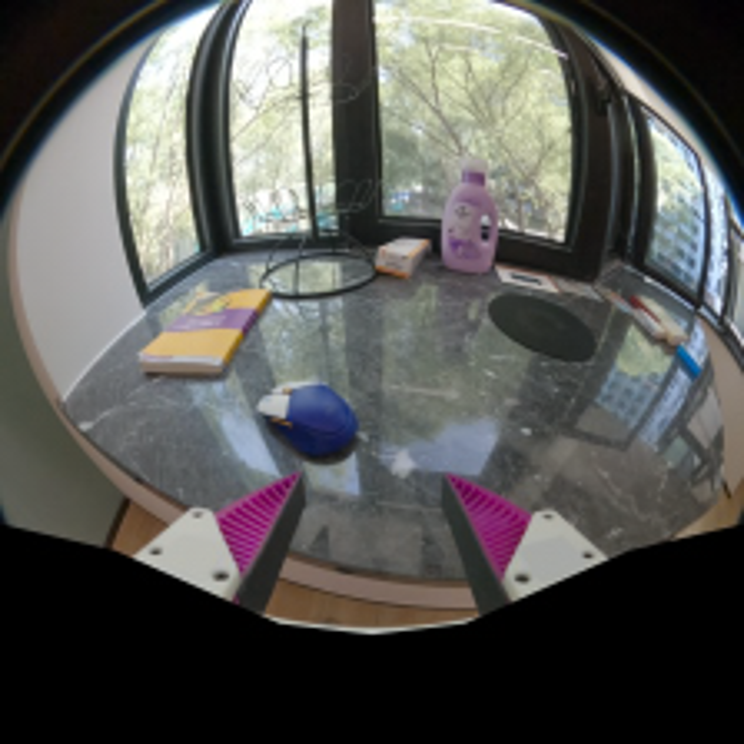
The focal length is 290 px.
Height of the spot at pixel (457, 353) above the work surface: 0 inches
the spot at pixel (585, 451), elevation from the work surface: 0 inches
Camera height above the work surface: 9 inches
